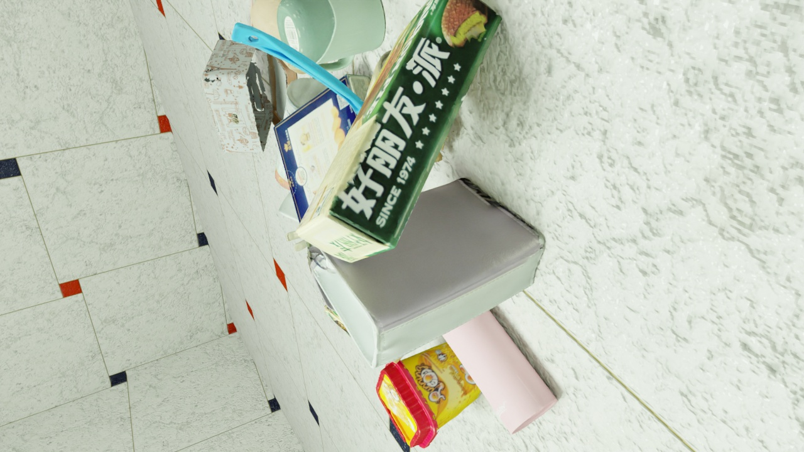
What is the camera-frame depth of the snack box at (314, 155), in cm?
79.5
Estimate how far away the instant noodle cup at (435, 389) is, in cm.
79.2
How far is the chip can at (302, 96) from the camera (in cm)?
95.4
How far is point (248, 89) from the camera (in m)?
0.989
